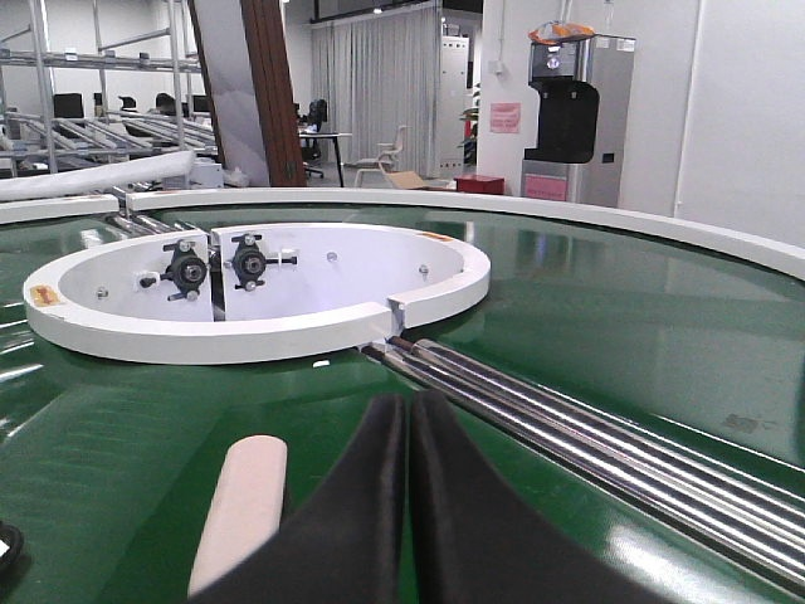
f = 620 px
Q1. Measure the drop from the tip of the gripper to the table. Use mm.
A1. ~201 millimetres

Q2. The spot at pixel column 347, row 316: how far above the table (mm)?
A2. ~39 millimetres

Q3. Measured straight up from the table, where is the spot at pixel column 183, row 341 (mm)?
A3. ~30 millimetres

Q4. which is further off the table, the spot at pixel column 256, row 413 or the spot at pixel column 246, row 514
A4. The spot at pixel column 246, row 514

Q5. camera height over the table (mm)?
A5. ~263 millimetres

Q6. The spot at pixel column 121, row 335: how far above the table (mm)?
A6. ~33 millimetres

